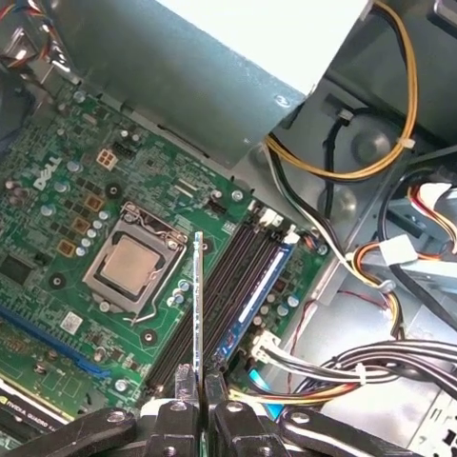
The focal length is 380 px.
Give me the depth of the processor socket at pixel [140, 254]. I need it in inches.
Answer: ~10.3 in
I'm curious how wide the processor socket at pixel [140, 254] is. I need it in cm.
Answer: ~5.0 cm
